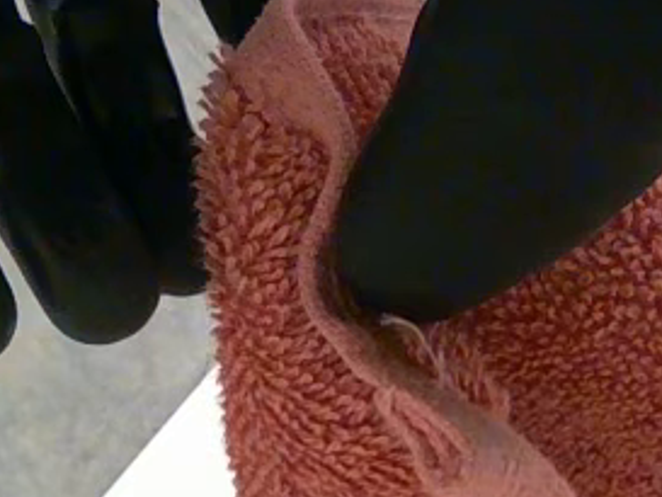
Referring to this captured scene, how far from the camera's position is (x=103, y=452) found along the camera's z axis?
66.2cm

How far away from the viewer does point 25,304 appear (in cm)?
62.8

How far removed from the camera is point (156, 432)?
26.72 inches

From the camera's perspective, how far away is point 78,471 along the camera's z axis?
654 millimetres

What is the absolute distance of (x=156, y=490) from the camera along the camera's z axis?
2.001 ft

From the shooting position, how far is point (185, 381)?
68.6 cm

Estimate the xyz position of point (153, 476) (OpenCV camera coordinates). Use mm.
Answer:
(-120, 155, 628)

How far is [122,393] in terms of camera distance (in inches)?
26.20

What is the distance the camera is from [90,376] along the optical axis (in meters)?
0.65

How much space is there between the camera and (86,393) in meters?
0.65
